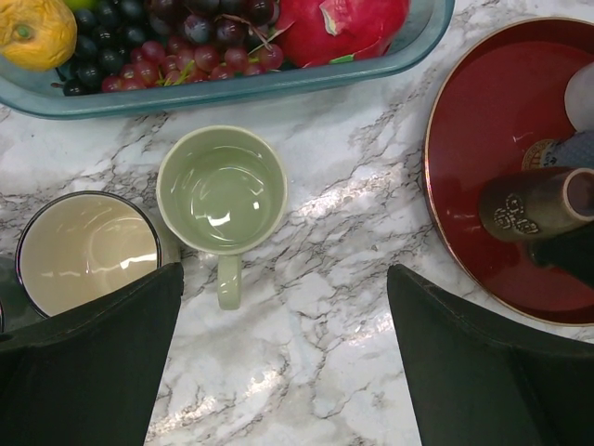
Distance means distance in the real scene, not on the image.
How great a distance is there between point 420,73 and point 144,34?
25.7 cm

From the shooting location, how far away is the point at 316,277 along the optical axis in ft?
1.101

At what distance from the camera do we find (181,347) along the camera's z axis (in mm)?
316

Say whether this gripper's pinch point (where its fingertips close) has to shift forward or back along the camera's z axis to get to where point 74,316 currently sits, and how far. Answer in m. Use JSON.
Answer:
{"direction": "back", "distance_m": 0.057}

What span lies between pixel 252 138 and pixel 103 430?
0.196 m

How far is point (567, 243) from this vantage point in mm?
300

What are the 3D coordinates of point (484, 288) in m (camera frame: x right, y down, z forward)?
(0.168, 0.055, 0.326)

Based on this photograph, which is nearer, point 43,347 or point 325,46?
point 43,347

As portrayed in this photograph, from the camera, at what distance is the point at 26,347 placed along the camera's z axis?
6.7 cm

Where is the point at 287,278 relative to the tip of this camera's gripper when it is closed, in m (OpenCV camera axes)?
(-0.005, 0.027, 0.183)

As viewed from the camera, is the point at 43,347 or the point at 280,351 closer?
the point at 43,347

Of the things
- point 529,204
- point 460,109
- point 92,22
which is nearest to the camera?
point 92,22

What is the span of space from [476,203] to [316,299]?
184 mm

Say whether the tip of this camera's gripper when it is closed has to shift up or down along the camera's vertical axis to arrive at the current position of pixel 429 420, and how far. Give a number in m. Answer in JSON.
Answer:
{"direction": "down", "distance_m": 0.036}

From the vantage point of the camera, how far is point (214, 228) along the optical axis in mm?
321

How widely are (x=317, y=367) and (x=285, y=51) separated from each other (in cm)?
27.6

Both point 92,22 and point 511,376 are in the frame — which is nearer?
point 511,376

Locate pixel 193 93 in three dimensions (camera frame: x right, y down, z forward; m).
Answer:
(-0.072, -0.091, 0.247)

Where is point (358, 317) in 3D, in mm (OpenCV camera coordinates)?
(55, 83, 338)

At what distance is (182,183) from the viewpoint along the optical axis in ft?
0.920

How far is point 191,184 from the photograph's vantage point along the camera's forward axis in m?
0.304

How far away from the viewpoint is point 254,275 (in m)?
0.328

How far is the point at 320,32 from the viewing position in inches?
10.74

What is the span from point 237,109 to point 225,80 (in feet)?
0.276

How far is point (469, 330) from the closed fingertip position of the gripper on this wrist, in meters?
0.082

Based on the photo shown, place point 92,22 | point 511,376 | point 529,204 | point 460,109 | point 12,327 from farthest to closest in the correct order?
point 460,109
point 529,204
point 92,22
point 12,327
point 511,376

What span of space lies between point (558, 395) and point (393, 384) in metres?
0.314
